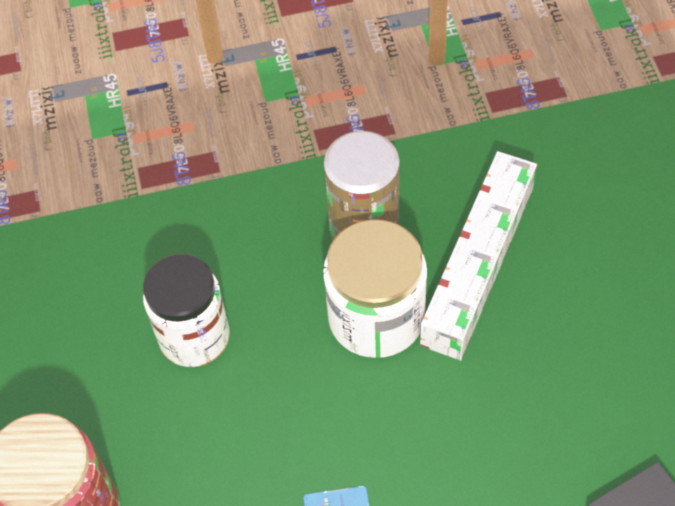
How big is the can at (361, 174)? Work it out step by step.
Real span ≈ 7.9 cm
Edge pixels: (358, 131), (366, 219)
Span in pixels = sqrt((366 - 358)^2 + (219 - 131)^2) = 88 px
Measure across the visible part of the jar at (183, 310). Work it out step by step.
Real span ≈ 6.4 cm
Edge pixels: (150, 319), (222, 301)
Span in pixels = sqrt((222 - 150)^2 + (319 - 301)^2) = 74 px
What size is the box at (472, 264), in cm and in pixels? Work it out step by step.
Real span ≈ 20.3 cm
Edge pixels: (437, 351), (517, 158)
Span in pixels = sqrt((517 - 437)^2 + (351 - 158)^2) = 209 px
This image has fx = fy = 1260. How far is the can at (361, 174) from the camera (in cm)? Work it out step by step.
Distance = focal length * real span / span in pixels = 1260 * 7.9 / 88 = 113.1 cm
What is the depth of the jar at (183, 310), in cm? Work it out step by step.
Distance = focal length * real span / span in pixels = 1260 * 6.4 / 74 = 109.0 cm
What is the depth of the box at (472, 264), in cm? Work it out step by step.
Distance = focal length * real span / span in pixels = 1260 * 20.3 / 209 = 122.4 cm
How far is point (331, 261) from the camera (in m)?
1.076
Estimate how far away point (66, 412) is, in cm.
113.3
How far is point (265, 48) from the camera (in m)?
2.179
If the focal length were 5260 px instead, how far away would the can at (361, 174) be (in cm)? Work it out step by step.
Distance = focal length * real span / span in pixels = 5260 * 7.9 / 88 = 472.2 cm
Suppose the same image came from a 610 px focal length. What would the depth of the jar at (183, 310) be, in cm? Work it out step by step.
Distance = focal length * real span / span in pixels = 610 * 6.4 / 74 = 52.8 cm
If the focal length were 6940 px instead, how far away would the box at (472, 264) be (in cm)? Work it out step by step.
Distance = focal length * real span / span in pixels = 6940 * 20.3 / 209 = 674.1 cm
